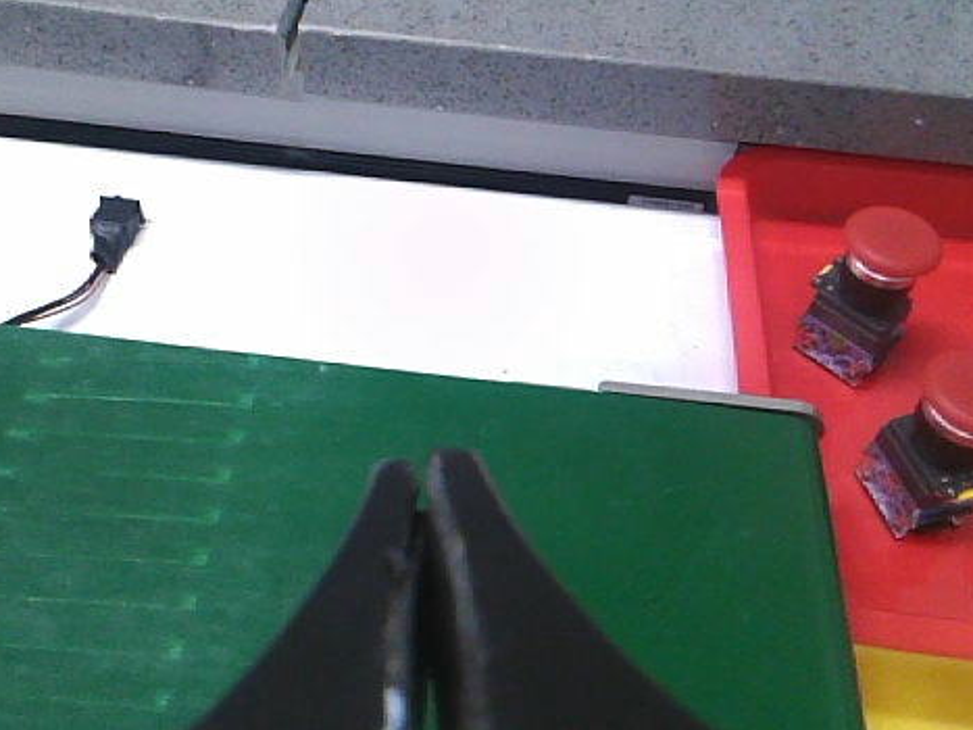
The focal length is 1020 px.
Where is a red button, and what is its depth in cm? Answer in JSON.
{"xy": [892, 240], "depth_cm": 40.2}
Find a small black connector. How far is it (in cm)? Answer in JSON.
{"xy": [115, 224], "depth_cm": 49.0}
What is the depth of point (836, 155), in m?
0.48
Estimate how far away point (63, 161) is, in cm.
53.9
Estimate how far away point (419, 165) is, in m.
0.54
